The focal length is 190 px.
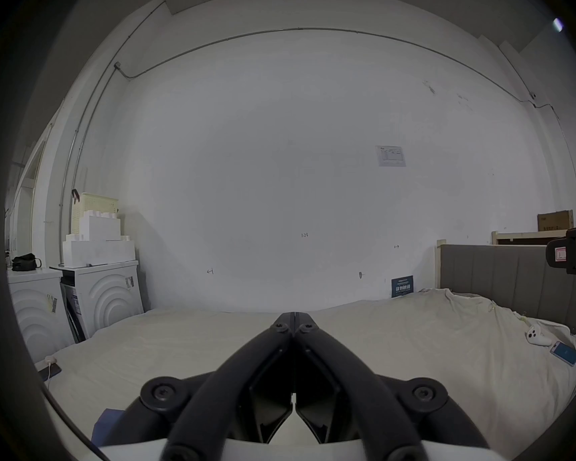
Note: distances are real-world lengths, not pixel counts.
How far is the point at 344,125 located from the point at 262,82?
768 millimetres

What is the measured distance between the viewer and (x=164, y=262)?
3.988ft

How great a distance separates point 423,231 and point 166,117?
2.298 m

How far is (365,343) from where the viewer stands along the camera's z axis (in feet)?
1.985

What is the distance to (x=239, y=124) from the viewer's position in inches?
48.46

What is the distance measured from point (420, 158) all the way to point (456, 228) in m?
0.620

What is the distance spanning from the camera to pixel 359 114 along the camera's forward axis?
1179mm

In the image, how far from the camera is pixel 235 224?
3.915 ft

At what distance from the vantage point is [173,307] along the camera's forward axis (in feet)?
3.690

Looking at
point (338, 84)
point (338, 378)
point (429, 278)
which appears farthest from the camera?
point (338, 84)

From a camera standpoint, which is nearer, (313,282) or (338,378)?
(338,378)

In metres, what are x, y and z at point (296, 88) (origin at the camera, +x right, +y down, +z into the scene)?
(0.061, -1.117, 1.220)

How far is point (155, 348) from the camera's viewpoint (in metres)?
0.566

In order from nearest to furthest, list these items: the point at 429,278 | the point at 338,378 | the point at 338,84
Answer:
the point at 338,378 < the point at 429,278 < the point at 338,84

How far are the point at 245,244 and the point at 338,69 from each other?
5.351 feet

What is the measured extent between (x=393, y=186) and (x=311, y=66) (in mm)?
1230

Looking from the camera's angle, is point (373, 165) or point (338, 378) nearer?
point (338, 378)

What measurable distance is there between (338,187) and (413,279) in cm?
82.2

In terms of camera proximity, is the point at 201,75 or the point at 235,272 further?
the point at 201,75

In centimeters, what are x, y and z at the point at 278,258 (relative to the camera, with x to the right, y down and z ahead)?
(-6.1, 17.1, 116.3)

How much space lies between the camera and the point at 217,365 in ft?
1.718

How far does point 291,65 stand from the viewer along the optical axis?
124.0 cm

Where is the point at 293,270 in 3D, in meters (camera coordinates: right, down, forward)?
(0.035, 0.249, 1.152)
